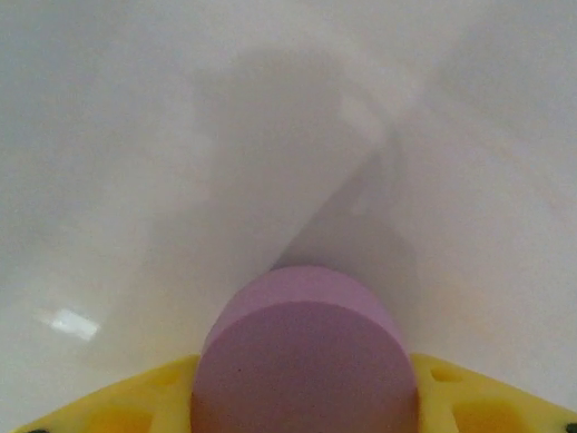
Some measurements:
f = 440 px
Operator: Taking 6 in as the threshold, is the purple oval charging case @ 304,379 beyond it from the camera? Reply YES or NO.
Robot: NO.
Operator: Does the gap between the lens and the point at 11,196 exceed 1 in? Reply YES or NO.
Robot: YES.
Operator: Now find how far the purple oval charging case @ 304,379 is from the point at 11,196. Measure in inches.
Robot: About 2.7 in.
